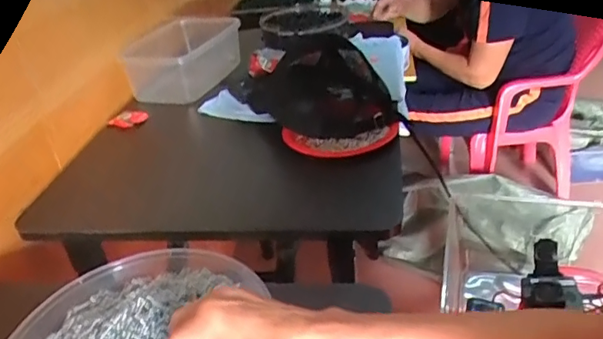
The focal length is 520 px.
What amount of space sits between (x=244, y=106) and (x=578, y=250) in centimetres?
116.8

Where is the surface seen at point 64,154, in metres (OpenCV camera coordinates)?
(-0.380, -0.024, 0.827)

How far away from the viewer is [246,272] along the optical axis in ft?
1.638

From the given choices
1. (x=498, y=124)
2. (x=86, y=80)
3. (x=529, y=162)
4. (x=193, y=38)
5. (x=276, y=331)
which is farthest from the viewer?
(x=529, y=162)

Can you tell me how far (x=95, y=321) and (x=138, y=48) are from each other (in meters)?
0.636

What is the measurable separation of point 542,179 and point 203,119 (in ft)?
5.319

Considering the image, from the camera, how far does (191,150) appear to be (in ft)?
3.256

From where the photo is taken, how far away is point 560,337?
0.342 meters

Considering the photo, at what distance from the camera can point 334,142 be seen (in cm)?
73.5

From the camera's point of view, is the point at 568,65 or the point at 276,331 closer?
the point at 276,331

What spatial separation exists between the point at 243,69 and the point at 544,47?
103.2 centimetres

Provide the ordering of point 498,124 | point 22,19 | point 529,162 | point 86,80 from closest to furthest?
1. point 22,19
2. point 86,80
3. point 498,124
4. point 529,162

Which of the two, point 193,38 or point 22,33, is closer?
point 22,33

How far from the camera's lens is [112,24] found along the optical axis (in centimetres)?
90.8

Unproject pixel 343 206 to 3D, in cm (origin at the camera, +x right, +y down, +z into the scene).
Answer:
(7.3, 6.4, 90.4)

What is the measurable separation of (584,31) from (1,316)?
1663 millimetres

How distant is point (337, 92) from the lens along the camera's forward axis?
86.4 cm

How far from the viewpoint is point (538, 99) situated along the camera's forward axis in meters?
1.512

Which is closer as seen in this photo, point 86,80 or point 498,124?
point 86,80

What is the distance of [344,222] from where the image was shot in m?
0.930

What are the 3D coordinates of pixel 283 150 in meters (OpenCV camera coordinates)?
(-0.030, -0.031, 0.861)

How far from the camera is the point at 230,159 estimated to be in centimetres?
95.4

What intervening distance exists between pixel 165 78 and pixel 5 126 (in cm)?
29.0
